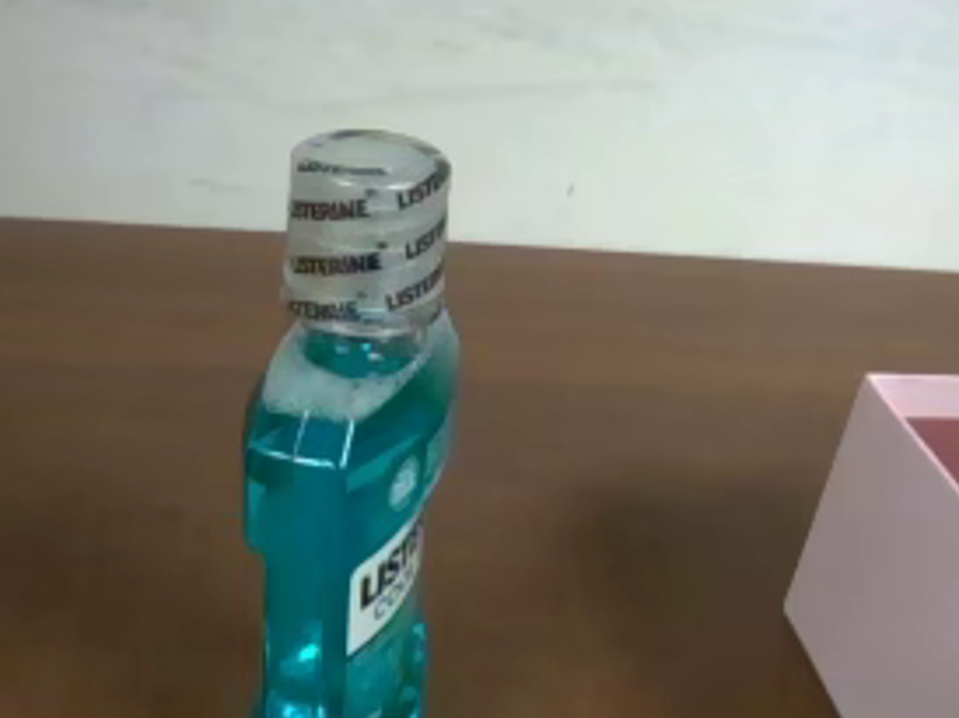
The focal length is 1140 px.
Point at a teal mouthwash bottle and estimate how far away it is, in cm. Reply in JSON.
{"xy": [358, 380], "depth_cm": 22.4}
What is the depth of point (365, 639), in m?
0.252
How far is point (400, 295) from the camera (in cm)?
22.1
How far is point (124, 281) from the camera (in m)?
0.554
